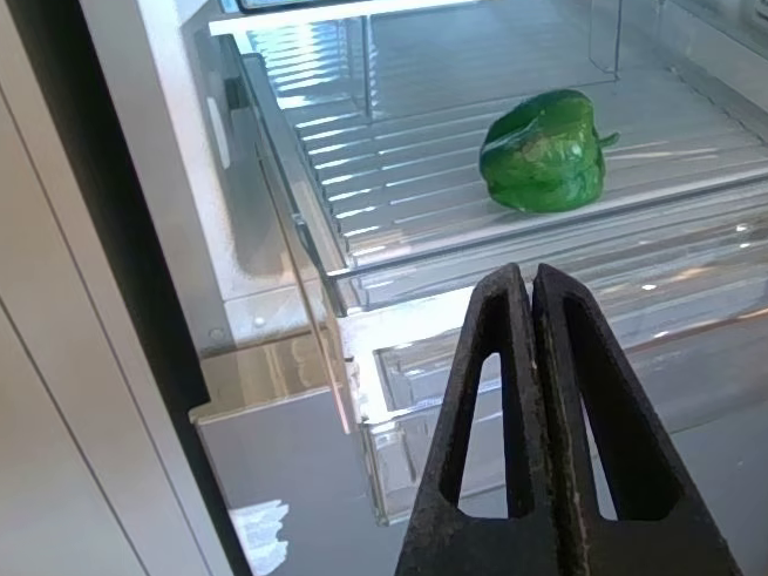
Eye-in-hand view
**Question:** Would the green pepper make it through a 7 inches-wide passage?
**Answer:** yep

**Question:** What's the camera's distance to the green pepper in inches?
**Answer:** 19.7 inches

